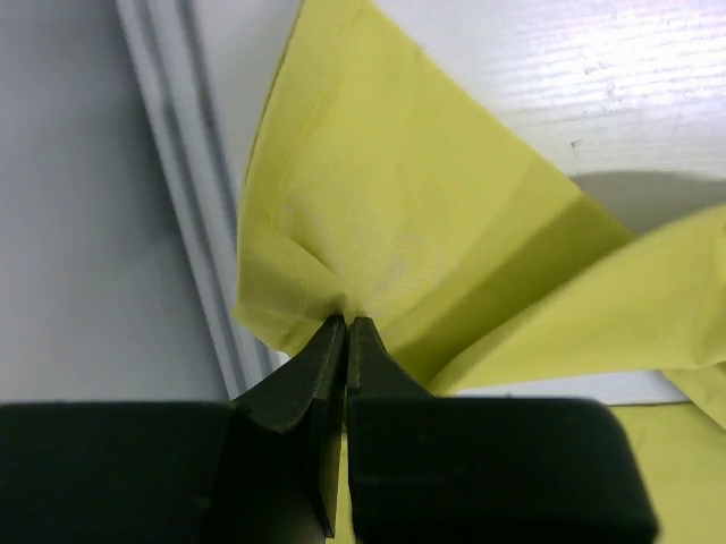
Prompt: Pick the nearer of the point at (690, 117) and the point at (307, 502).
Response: the point at (307, 502)

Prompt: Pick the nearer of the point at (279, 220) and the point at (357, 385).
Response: the point at (357, 385)

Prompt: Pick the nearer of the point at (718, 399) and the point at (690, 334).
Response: the point at (690, 334)

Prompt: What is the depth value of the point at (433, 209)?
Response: 220mm

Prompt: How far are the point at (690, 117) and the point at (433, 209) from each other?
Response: 128mm

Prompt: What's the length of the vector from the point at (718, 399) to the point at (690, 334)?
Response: 70mm

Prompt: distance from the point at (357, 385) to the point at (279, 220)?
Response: 128mm

